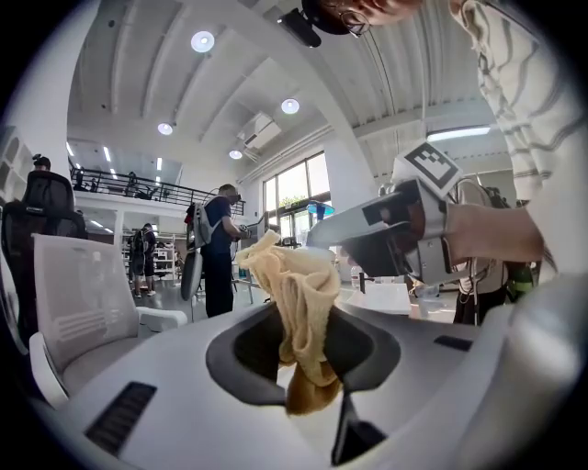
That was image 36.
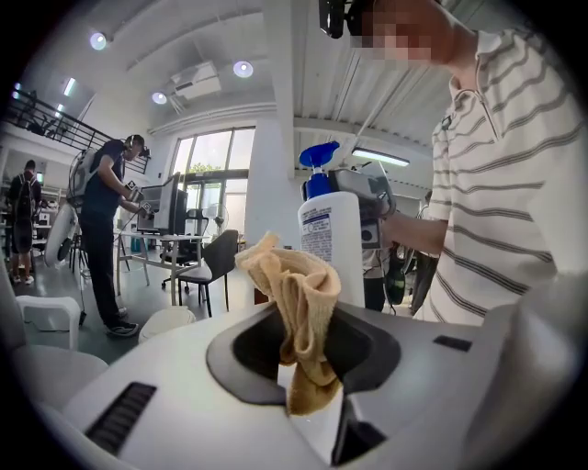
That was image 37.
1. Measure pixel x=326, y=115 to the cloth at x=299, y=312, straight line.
8.1 feet.
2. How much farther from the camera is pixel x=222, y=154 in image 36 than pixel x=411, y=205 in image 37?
5.7 feet.
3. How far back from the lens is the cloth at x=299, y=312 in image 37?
0.3 feet.
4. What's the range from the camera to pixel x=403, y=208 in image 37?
12.4 feet.
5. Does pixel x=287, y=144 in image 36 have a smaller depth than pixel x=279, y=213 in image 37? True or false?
False.
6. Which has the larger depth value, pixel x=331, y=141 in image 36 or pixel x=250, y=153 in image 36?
Pixel x=250, y=153 in image 36.
